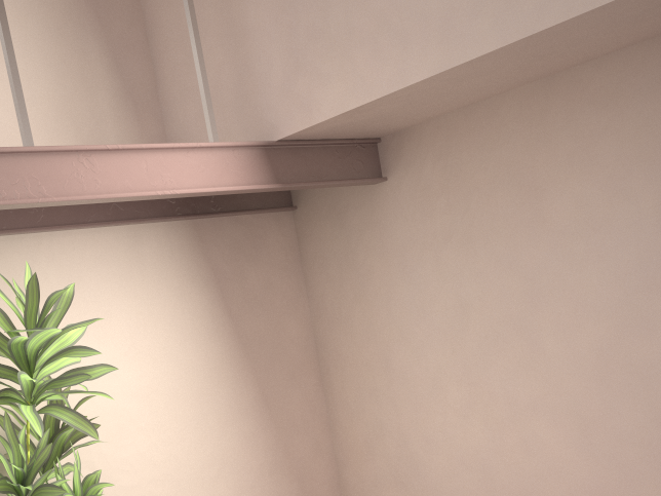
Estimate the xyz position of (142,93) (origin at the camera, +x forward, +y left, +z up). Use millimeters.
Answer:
(4946, 956, 756)

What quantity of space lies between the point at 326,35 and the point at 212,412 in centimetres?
190

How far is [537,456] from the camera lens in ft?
14.1

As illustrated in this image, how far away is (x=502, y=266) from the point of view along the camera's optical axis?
4374mm

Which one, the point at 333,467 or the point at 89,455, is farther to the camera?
the point at 333,467

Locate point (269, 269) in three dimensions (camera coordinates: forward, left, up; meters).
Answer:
(5.19, 0.34, -0.12)

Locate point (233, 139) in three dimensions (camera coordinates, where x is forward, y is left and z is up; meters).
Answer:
(4.61, 0.46, 0.50)

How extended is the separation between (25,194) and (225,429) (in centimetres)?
180

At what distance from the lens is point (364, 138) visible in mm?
4771

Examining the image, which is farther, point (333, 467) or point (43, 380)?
point (333, 467)

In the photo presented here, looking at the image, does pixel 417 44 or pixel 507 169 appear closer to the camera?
pixel 417 44

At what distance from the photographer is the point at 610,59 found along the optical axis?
13.0 ft

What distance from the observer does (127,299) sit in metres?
4.54

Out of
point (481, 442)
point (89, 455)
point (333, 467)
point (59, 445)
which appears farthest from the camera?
point (333, 467)

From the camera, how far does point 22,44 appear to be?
14.9 feet

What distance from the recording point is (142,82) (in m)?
4.96

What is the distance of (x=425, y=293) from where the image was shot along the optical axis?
4713 millimetres

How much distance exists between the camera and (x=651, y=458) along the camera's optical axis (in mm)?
3882

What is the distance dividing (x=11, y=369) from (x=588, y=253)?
240cm

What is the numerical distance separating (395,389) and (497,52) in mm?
1957

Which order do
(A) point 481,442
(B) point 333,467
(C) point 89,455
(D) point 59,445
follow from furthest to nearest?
(B) point 333,467
(A) point 481,442
(C) point 89,455
(D) point 59,445

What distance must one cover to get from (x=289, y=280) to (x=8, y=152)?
6.83 feet

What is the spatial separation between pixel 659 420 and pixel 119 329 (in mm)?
2484
